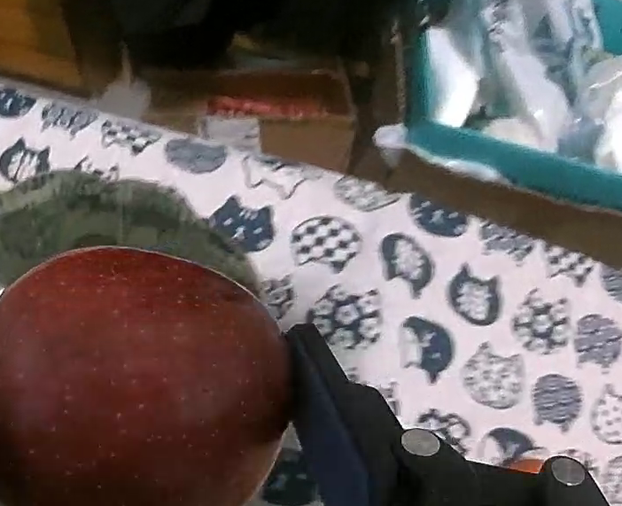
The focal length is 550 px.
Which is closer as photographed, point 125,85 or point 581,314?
point 581,314

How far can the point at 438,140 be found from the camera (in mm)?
429

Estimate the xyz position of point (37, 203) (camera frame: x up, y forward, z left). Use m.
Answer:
(0.031, 0.318, 0.174)

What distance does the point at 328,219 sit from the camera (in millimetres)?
327

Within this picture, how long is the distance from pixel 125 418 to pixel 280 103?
0.68m

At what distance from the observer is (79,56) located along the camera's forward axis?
0.73 m

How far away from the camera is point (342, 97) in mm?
685

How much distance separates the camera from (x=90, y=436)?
0.259ft

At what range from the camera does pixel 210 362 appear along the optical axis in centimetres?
9.1

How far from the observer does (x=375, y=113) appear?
602 mm

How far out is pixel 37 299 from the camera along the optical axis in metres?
0.09

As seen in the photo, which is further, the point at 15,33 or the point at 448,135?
the point at 15,33

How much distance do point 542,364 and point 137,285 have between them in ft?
0.96

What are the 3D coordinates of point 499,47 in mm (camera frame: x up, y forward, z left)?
(173, 451, -181)

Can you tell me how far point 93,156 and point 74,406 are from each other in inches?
11.30

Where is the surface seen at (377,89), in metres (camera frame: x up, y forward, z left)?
(0.179, 0.601, -0.081)

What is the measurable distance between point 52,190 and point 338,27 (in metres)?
0.39

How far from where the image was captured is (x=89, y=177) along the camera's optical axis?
32.6cm

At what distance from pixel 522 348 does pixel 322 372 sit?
255 millimetres

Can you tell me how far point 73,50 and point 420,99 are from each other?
0.54 meters

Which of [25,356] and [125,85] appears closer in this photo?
[25,356]

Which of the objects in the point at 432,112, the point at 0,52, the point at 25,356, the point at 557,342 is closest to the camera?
the point at 25,356

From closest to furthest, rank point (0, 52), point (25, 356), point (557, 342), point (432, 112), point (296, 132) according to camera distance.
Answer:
point (25, 356) → point (557, 342) → point (432, 112) → point (296, 132) → point (0, 52)
